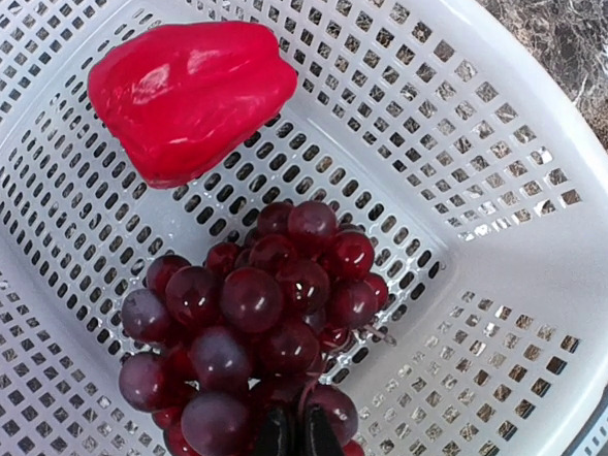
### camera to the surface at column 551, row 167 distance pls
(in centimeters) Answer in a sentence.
The surface at column 551, row 167 lies at roughly 10.4 cm from the camera.

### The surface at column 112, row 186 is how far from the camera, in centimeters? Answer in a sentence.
The depth of the surface at column 112, row 186 is 18.1 cm.

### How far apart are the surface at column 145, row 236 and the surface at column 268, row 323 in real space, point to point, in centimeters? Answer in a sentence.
A straight line from the surface at column 145, row 236 to the surface at column 268, row 323 would be 11.2 cm long.

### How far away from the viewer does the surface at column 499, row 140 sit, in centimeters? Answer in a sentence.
From the viewpoint of this photo, the surface at column 499, row 140 is 11.4 cm away.

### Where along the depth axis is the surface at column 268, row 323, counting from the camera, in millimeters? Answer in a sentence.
In this image, the depth of the surface at column 268, row 323 is roughly 105 mm.

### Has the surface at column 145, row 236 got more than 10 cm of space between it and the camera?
yes

